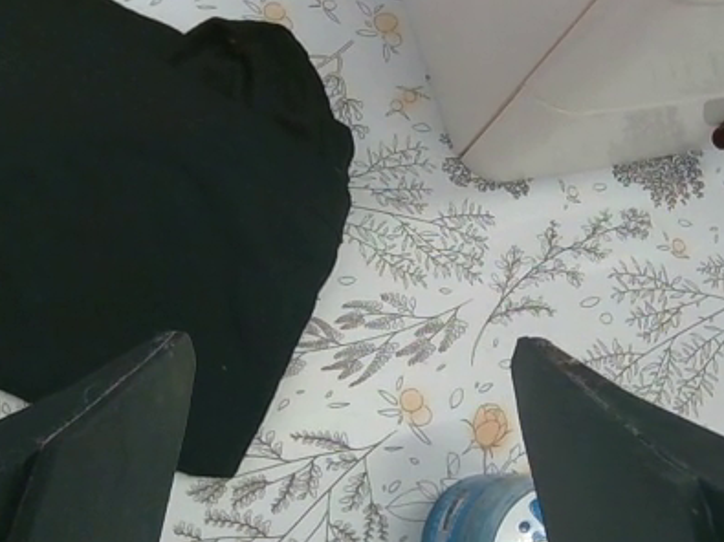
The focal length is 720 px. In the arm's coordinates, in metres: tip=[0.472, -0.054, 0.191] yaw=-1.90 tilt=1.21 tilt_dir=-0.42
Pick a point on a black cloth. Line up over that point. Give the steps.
Black cloth: pixel (52, 180)
Spot straight below the gripper: (263, 430)
Offset right in the picture: about -0.093 m
Offset up in the picture: about 0.096 m
Picture right, in the arm's axes = (cos(yaw), sin(yaw)) = (cos(-1.90), sin(-1.90)) = (-0.323, -0.946)
Picture up, in the arm's axes = (-sin(yaw), cos(yaw)) = (0.946, -0.323)
Move = offset right * picture right + offset up * picture up = -0.093 * (-0.323, -0.946) + 0.096 * (0.946, -0.323) = (0.121, 0.057) m
Goal = tip + move = (0.472, -0.054) + (0.121, 0.057) = (0.593, 0.003) m
Distance to move = sqrt(0.121^2 + 0.057^2) = 0.134 m
Lined up already (within 0.02 m)? 0.134 >= 0.02, so no
